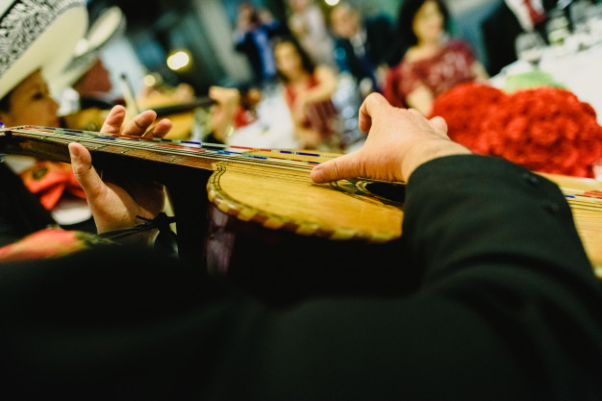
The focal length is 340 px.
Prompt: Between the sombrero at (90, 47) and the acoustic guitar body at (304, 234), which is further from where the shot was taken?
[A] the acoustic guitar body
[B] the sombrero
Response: B

